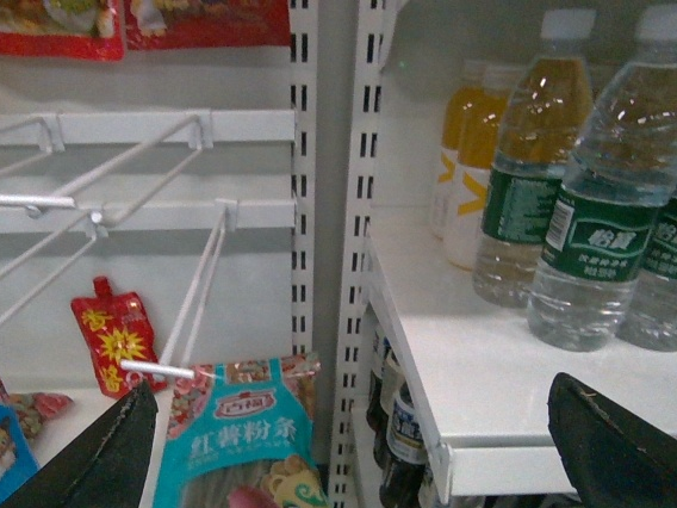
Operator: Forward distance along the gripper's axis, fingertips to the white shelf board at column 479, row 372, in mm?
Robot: approx. 190 mm
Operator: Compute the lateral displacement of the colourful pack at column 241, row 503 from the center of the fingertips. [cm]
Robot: 7.4 cm left
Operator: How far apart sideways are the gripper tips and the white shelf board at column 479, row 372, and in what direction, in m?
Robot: 0.113 m right
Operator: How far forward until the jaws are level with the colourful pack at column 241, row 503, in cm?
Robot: approx. 22.2 cm
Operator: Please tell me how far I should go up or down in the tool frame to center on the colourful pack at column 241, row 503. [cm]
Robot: 33.6 cm down
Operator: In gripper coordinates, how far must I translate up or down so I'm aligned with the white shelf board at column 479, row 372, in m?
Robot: 0.147 m down
